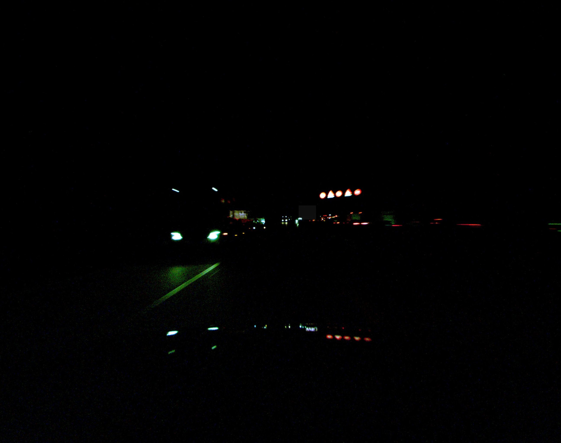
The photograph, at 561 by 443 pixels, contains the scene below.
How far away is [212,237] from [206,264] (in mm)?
1725

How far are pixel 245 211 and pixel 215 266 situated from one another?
26.9 feet

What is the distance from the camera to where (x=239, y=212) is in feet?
43.5

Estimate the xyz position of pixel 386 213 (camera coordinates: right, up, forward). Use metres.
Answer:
(15.58, 1.54, 29.33)

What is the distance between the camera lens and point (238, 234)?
13.1 m

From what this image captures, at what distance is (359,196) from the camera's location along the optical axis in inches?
1697

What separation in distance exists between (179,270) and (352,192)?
4111cm

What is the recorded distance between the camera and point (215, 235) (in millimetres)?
9541

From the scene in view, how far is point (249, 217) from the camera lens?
1666 cm

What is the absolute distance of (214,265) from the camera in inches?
302

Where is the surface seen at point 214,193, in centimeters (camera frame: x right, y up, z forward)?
(-331, 150, 967)

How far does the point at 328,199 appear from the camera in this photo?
43.6 metres

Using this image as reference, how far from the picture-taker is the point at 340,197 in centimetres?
4348

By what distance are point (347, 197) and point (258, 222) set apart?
1101 inches

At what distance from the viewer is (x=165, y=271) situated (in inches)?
276

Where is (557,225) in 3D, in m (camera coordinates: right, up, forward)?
(7.82, -0.04, 5.58)
